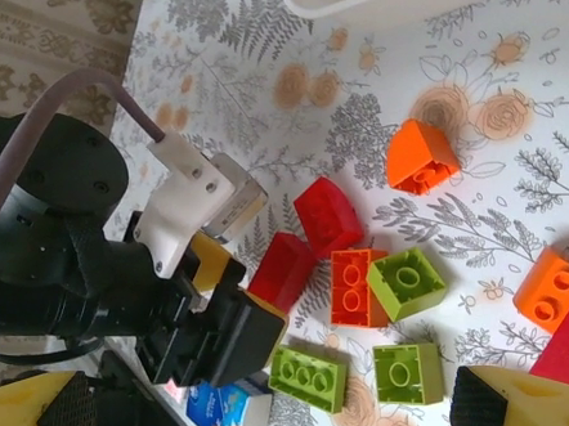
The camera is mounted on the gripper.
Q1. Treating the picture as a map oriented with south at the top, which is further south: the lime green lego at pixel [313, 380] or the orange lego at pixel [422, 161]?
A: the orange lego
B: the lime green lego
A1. A

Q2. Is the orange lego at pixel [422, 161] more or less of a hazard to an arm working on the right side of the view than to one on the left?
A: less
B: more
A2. B

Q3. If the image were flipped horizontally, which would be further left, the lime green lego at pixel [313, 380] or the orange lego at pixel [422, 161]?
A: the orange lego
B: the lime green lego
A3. A

